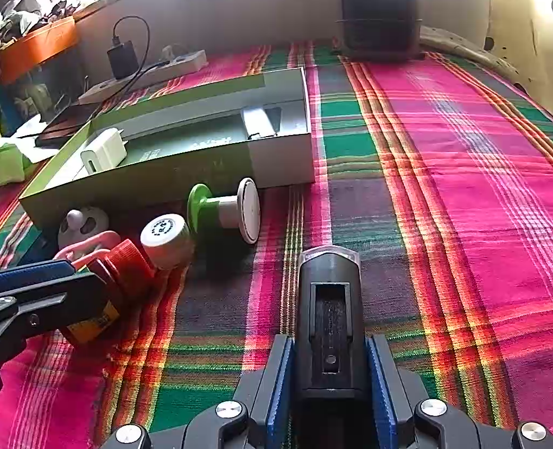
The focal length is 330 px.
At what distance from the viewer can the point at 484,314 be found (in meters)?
0.12

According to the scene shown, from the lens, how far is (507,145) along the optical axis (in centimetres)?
21.7

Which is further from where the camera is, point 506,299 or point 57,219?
point 57,219

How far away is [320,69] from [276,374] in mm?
409

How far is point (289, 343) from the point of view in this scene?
10.9 cm

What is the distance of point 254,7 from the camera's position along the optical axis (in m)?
0.56

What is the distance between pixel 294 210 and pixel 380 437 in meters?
0.14

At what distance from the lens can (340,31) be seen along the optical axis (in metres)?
0.41

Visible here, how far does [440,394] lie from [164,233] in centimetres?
14.9

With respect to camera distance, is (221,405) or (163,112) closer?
(221,405)

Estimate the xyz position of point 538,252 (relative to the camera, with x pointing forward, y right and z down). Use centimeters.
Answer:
(13.6, 13.7, 1.2)

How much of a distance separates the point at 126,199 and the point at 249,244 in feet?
0.34

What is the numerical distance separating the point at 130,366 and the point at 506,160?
27.0 centimetres

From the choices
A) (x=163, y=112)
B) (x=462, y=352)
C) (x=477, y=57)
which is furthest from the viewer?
(x=477, y=57)

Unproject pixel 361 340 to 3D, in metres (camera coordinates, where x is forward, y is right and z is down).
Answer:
(0.104, 0.028, 0.039)

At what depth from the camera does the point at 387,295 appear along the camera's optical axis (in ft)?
0.45

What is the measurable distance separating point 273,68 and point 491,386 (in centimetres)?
45.0

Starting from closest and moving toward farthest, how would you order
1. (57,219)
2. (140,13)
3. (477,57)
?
(57,219)
(477,57)
(140,13)

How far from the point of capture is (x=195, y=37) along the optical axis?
2.005ft

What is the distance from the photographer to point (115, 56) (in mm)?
511

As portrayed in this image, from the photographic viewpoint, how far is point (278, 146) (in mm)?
192

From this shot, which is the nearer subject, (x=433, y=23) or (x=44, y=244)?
(x=44, y=244)

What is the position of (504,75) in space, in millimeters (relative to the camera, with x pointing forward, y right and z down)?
(394, 340, -248)
